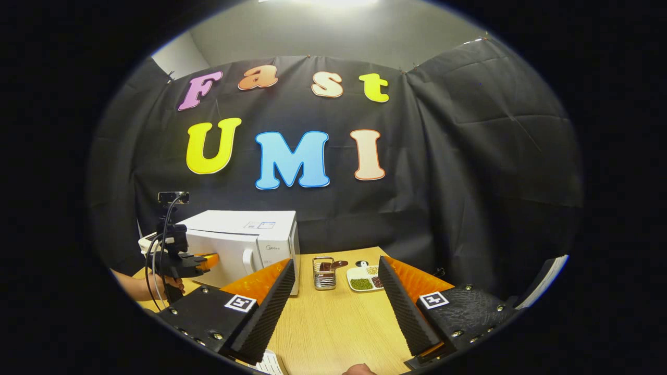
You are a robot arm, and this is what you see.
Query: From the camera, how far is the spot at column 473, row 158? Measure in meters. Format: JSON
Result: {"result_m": 0.574}
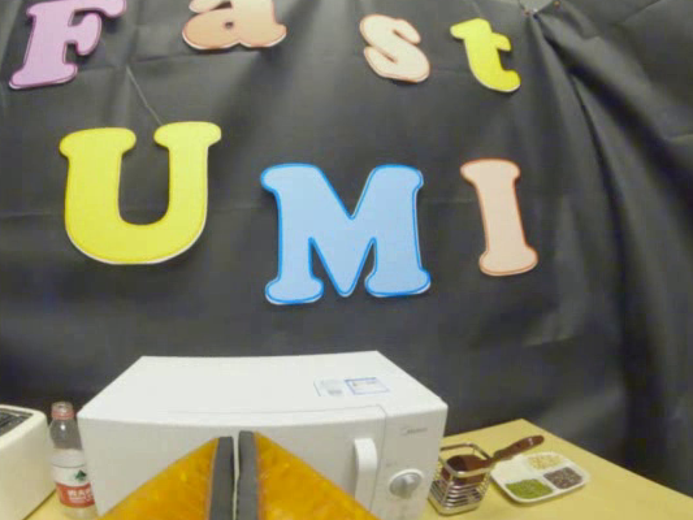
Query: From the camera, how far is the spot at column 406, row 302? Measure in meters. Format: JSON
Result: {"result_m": 0.899}
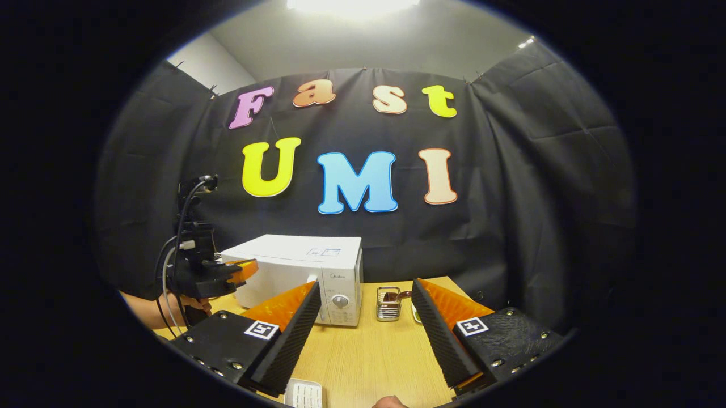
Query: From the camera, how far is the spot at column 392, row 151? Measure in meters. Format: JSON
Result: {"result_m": 0.800}
